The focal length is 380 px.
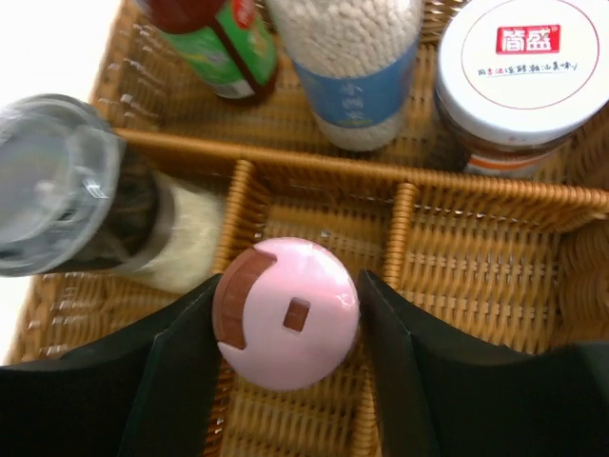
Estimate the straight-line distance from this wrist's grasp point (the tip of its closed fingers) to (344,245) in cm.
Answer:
8.5

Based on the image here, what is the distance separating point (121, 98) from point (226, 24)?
87 millimetres

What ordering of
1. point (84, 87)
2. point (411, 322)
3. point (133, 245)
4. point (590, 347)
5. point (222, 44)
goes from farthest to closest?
point (84, 87)
point (222, 44)
point (133, 245)
point (411, 322)
point (590, 347)

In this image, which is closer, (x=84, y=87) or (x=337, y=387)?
(x=337, y=387)

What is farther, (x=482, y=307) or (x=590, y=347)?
(x=482, y=307)

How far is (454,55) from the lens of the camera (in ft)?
0.452

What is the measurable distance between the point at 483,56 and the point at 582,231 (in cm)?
10.5

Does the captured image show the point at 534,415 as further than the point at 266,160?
No

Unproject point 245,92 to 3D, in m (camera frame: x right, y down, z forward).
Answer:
(-0.039, -0.089, 0.239)

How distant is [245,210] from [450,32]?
0.411ft

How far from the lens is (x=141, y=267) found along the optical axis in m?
0.162

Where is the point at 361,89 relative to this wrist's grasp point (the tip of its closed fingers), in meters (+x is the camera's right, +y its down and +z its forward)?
(0.029, -0.080, 0.011)

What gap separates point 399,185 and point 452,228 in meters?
0.061

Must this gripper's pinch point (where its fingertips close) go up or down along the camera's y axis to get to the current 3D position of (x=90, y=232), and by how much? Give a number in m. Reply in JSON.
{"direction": "up", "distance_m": 0.019}

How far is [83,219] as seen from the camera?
0.114m

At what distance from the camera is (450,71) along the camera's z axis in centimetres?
13.7

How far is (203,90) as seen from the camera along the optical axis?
26.9 centimetres

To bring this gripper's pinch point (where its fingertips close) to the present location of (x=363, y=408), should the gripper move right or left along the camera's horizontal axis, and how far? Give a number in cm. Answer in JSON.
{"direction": "right", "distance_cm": 3.0}

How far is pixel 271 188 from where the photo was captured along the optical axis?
228 mm

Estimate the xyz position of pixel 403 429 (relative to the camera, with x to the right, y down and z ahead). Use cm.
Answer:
(2.2, 4.4, 8.3)

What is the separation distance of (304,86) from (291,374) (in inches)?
5.19

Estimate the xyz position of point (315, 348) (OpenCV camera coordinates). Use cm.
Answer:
(0.3, 3.4, 10.7)

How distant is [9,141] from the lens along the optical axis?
12.3 centimetres

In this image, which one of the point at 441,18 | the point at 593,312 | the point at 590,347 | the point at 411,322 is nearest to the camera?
the point at 590,347

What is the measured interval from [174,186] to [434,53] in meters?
0.182

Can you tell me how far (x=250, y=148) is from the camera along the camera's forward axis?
0.193 meters

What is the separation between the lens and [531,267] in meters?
0.204
